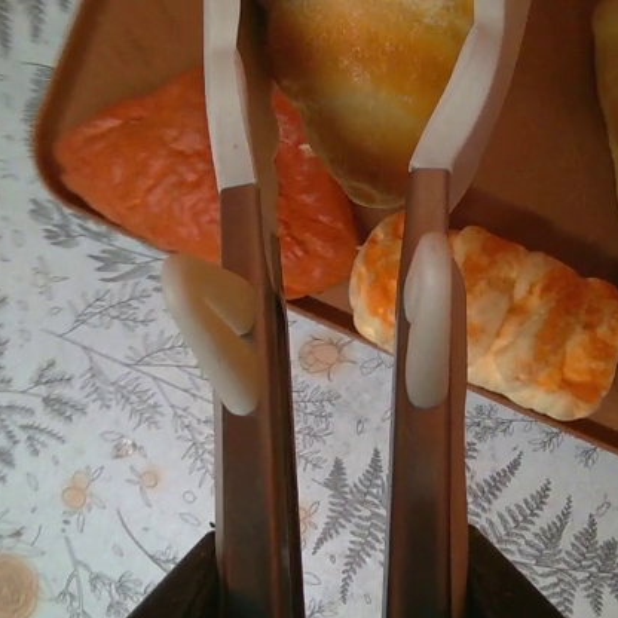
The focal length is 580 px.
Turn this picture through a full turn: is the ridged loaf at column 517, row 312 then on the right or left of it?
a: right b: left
a
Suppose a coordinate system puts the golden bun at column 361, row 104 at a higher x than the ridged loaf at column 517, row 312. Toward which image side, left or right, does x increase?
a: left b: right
a
